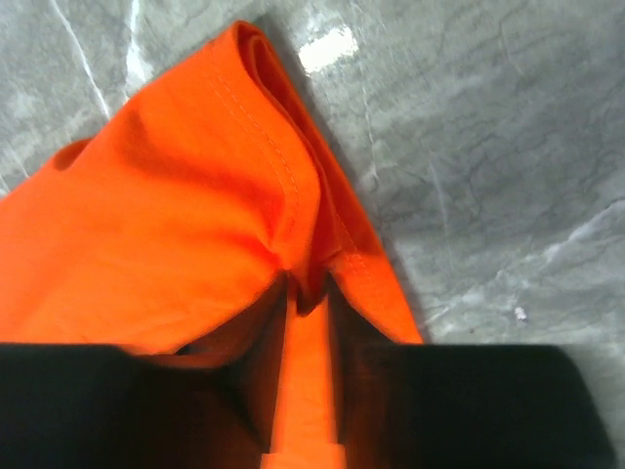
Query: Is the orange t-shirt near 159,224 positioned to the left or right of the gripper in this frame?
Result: left
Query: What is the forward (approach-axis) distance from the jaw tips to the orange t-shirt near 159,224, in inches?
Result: 1.3 inches
